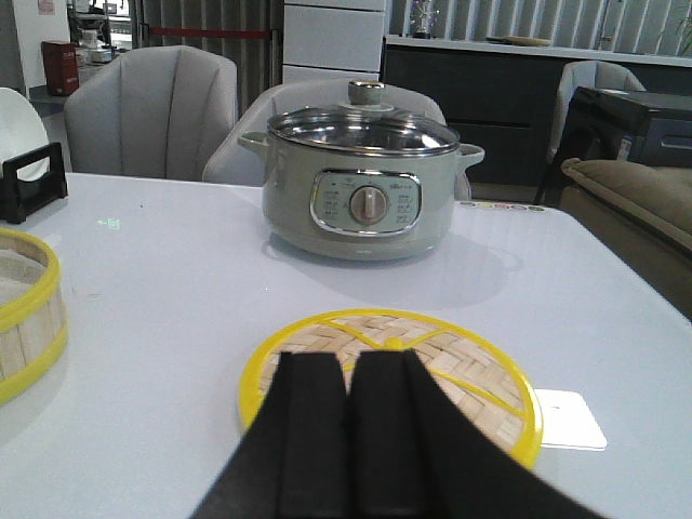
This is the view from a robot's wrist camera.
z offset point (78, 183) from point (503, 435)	48.9 cm
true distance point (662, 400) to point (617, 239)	106.8 cm
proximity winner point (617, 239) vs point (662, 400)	point (662, 400)
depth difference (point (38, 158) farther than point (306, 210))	10.9 cm
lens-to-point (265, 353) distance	41.4 cm
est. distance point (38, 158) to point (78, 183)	13.9 cm
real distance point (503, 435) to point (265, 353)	18.2 cm
